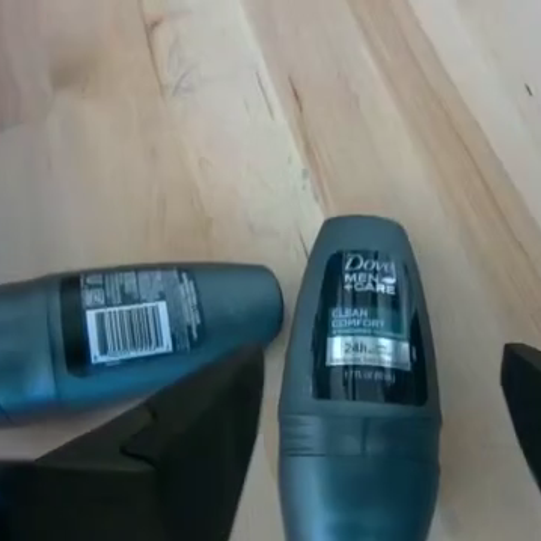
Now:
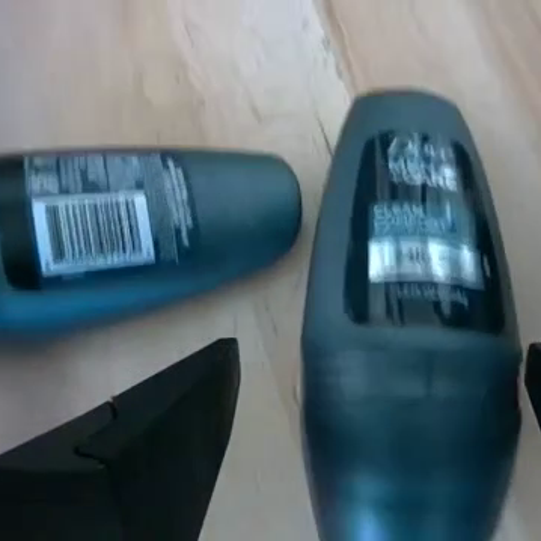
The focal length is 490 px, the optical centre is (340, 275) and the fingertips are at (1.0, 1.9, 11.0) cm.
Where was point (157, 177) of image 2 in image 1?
[174, 288]
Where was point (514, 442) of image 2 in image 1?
[435, 486]
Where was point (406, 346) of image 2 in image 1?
[357, 415]
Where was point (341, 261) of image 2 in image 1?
[309, 350]
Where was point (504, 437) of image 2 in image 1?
[425, 482]
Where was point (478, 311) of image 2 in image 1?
[407, 387]
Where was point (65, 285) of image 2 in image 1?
[107, 370]
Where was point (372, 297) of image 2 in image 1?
[333, 377]
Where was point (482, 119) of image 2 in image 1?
[427, 231]
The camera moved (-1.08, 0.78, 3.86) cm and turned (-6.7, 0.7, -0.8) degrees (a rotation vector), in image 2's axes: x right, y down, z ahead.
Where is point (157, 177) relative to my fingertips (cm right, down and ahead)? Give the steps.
Same point in image 1: (174, 288)
Lens distortion: small
With the camera's turn undone = (174, 288) rotated by (6.7, -0.7, 0.8) degrees = (167, 228)
Shift in y = 228 - 177 = 51 px
Pixels from centre = 228 - 275 = -47 px
Depth = (focal length * move down - pixels from centre * move ahead) / shift = (490 * 0.78 - (-47) * 3.86) / 51 = (382.2 - (-181.42)) / 51 = 563.62 / 51 = 11.1 cm
Right of the camera = (x - centre x) * depth / focal length = (157 - 340) * 11.1 / 490 = -4.1 cm
Down from the camera = (y - centre y) * depth / focal length = (177 - 275) * 11.1 / 490 = -2.2 cm
Offset = (right, down, depth) - fingertips = (-4.1, -2.2, 11.1) - (1.0, 1.9, 11.0) = (-5.1, -4.1, 0.1) cm
Would closing now pinch that exact spot? no
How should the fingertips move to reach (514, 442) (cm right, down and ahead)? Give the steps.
Same point in image 1: (435, 486)
Lens distortion: small
With the camera's turn undone = (435, 486) rotated by (6.7, -0.7, 0.8) degrees = (423, 422)
Shift in x = 423 - 514 = -91 px
Pixels from centre = 423 - 340 = 83 px
Depth = (focal length * move right - pixels from centre * move ahead) / shift = (490 * (-1.08) - 83 * 3.86) / (-91) = (-529.2 - 320.38) / (-91) = -849.58 / (-91) = 9.3 cm
Right of the camera = (x - centre x) * depth / focal length = (514 - 340) * 9.3 / 490 = 3.3 cm
Down from the camera = (y - centre y) * depth / focal length = (442 - 275) * 9.3 / 490 = 3.2 cm
Offset = (right, down, depth) - fingertips = (3.3, 3.2, 9.3) - (1.0, 1.9, 11.0) = (2.3, 1.3, -1.7) cm
Would closing now pinch that exact spot? maybe
